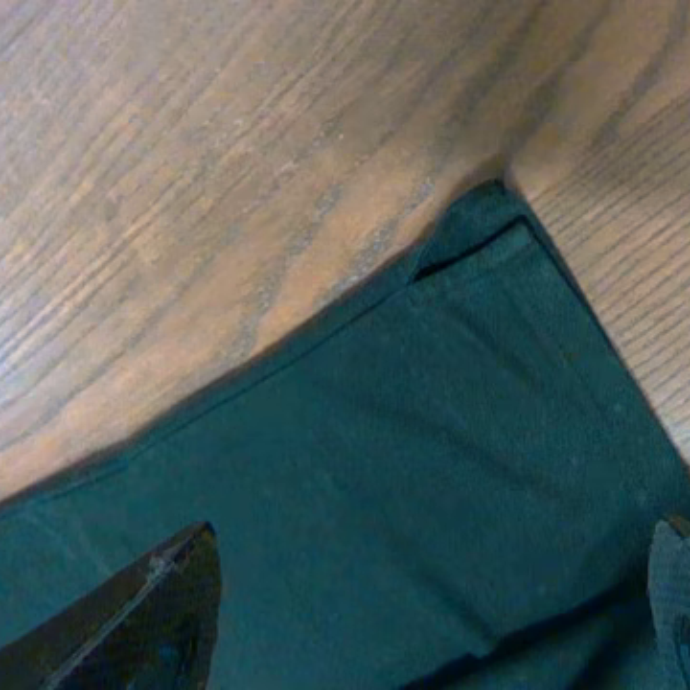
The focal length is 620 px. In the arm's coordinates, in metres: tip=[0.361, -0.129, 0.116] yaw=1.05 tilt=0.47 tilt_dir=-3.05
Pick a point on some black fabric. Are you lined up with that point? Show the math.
Black fabric: pixel (428, 470)
Where the gripper would land: (532, 427)
Error right in the image ≈ -0.037 m
Error up in the image ≈ -0.019 m
Image right, in the arm's axes = (cos(yaw), sin(yaw)) = (cos(1.05), sin(1.05)) = (0.498, 0.867)
Image up, in the arm's axes = (-sin(yaw), cos(yaw)) = (-0.867, 0.498)
Move = error right * image right + error up * image up = -0.037 * (0.498, 0.867) + (-0.019) * (-0.867, 0.498) = (-0.002, -0.042) m
New position = tip + move = (0.361, -0.129) + (-0.002, -0.042) = (0.359, -0.171) m
Length of the move = sqrt((-0.002)^2 + (-0.042)^2) = 0.042 m
Lined up (within 0.02 m)? 0.042 >= 0.02, so no
